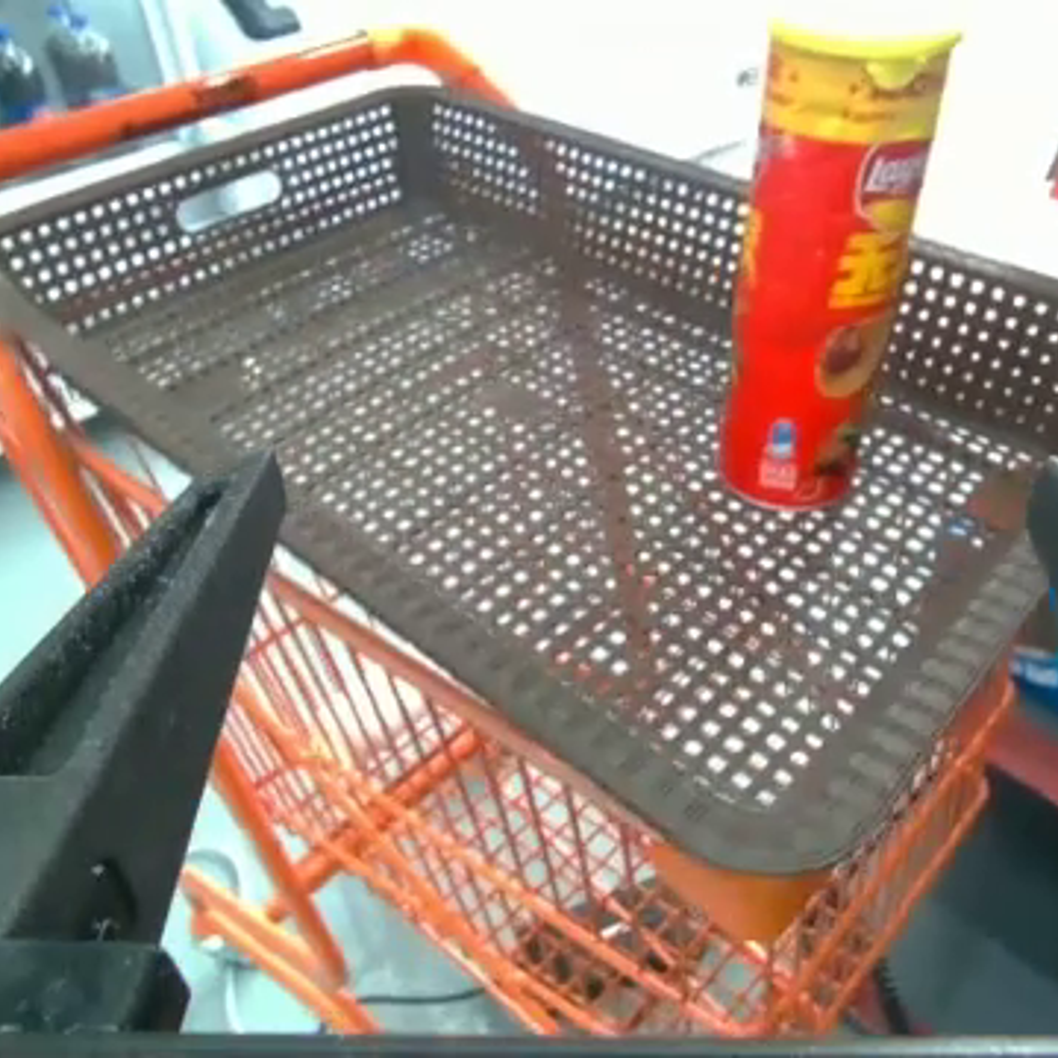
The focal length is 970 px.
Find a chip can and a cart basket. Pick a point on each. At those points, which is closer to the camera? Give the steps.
Chip can: at (833, 265), depth ≈ 35.4 cm
Cart basket: at (374, 177), depth ≈ 64.7 cm
Depths: 35.4 < 64.7
Closer to the camera: chip can
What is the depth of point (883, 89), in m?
0.312
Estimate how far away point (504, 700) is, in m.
0.286
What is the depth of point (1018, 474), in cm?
46.0
